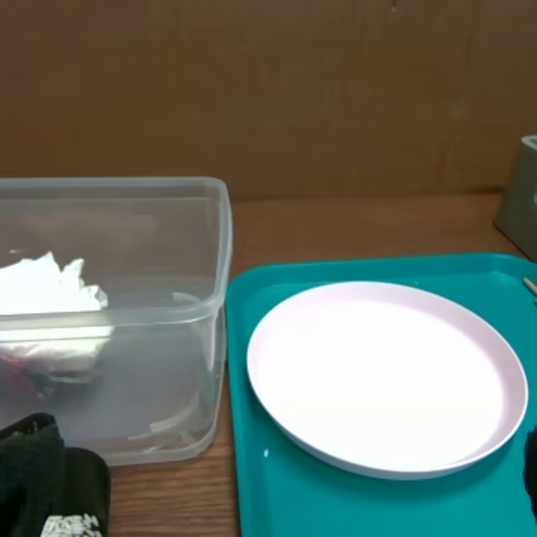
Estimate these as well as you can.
I'm curious how wide the pale plate at (390,381) is. Give it in centimeters. Roughly is fine. 18
Of the two, the teal tray at (303,498) and the pale plate at (390,381), which one is farther back? pale plate
